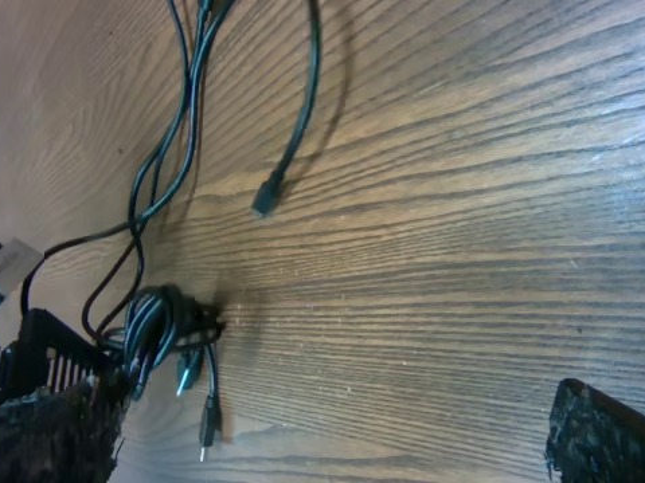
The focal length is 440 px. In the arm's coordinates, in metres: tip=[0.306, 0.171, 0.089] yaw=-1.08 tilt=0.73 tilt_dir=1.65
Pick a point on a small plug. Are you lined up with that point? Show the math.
Small plug: at (212, 417)
Spot straight below the gripper: (506, 297)
Offset right in the image ≈ -0.215 m
Offset up in the image ≈ -0.138 m
Image right, in the arm's axes = (cos(yaw), sin(yaw)) = (cos(-1.08), sin(-1.08)) = (0.471, -0.882)
Image up, in the arm's axes = (-sin(yaw), cos(yaw)) = (0.882, 0.471)
Move = offset right * image right + offset up * image up = -0.215 * (0.471, -0.882) + (-0.138) * (0.882, 0.471) = (-0.223, 0.125) m
Target = tip + move = (0.306, 0.171) + (-0.223, 0.125) = (0.083, 0.296) m
Length of the move = sqrt((-0.223)^2 + 0.125^2) = 0.256 m
Lined up (within 0.02 m)? 0.256 >= 0.02, so no
